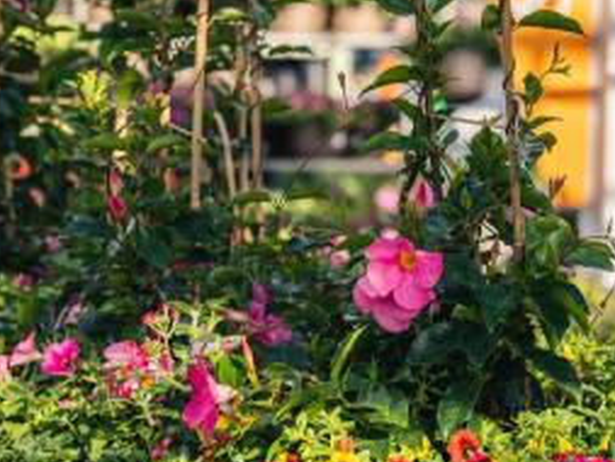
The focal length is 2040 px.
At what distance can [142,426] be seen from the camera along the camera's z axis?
3059 millimetres

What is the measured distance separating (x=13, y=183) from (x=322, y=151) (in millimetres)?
5637

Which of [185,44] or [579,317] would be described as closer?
[579,317]

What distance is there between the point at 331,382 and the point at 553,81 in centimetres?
467

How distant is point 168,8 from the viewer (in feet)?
12.6

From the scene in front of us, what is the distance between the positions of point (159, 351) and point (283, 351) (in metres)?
0.28

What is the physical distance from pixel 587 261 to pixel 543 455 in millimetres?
297

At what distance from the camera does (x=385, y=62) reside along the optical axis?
9.98m

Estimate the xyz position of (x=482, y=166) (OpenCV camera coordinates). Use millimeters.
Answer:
(255, -94, 2972)

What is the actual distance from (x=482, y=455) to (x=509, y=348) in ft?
0.79

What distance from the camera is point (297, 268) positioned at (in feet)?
11.5

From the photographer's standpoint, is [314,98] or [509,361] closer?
[509,361]

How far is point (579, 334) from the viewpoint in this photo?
333cm

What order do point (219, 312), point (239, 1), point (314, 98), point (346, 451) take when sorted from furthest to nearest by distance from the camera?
point (314, 98), point (239, 1), point (219, 312), point (346, 451)

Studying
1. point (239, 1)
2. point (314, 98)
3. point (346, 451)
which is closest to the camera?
point (346, 451)

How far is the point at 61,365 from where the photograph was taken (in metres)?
3.25

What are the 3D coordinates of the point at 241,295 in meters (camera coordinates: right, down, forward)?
(-0.11, 0.11, 3.47)

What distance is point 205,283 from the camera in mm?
3440

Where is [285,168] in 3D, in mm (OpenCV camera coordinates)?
(-104, -294, 9726)

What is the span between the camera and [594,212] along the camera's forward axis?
793 cm

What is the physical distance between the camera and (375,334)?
119 inches

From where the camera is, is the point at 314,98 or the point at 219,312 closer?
the point at 219,312

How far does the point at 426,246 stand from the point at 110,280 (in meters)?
0.73
